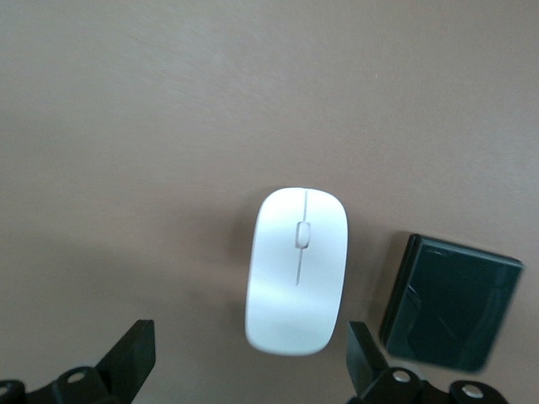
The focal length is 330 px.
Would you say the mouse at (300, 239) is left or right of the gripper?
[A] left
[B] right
[B] right
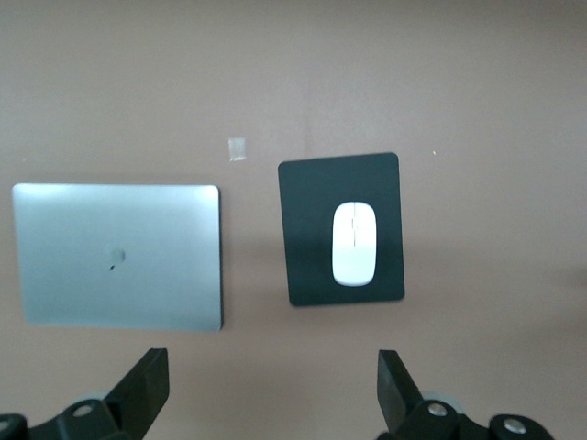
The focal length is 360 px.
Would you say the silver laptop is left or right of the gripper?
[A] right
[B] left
[B] left
